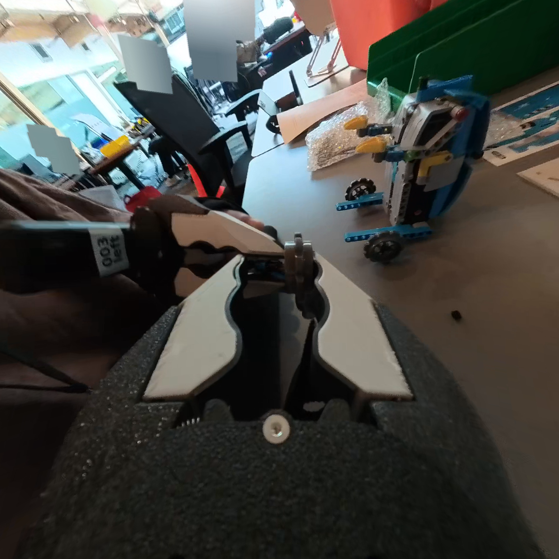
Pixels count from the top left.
A string stretched from point 476,447 to point 405,345 would measure 2.9 centimeters.
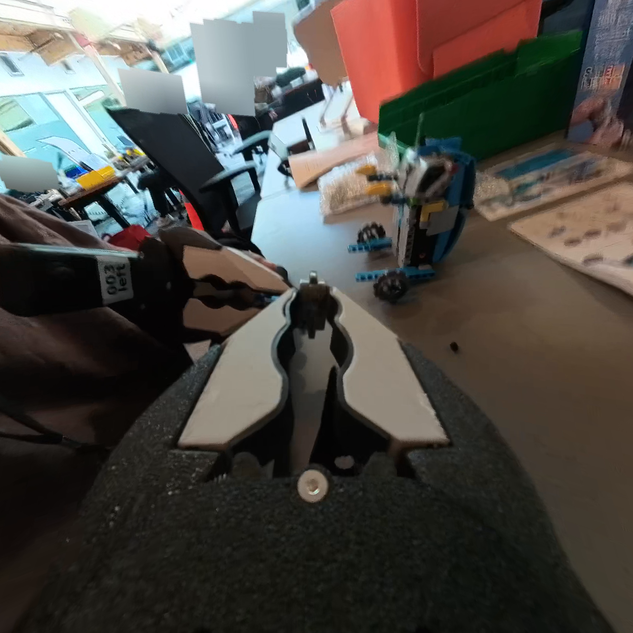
A string stretched from point 429,59 to point 242,321 would measure 66.0 centimeters.
